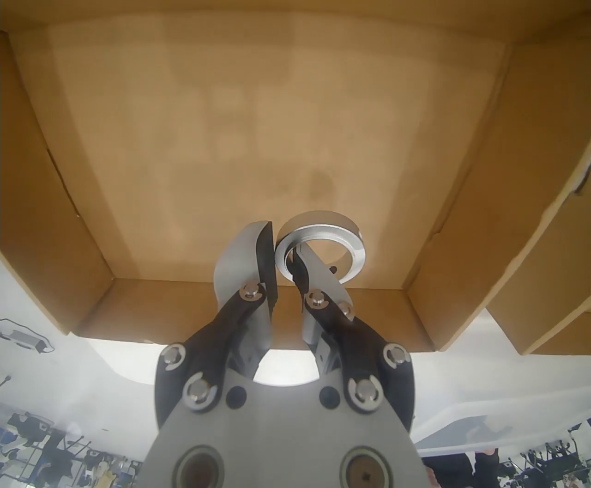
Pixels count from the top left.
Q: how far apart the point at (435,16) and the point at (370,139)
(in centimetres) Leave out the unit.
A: 7
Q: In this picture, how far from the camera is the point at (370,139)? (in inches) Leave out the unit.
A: 6
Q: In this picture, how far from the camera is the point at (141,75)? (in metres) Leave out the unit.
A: 0.13
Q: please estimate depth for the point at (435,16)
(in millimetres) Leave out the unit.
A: 101
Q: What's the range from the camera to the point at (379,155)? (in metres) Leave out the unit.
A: 0.15
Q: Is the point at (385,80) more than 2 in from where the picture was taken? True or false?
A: true
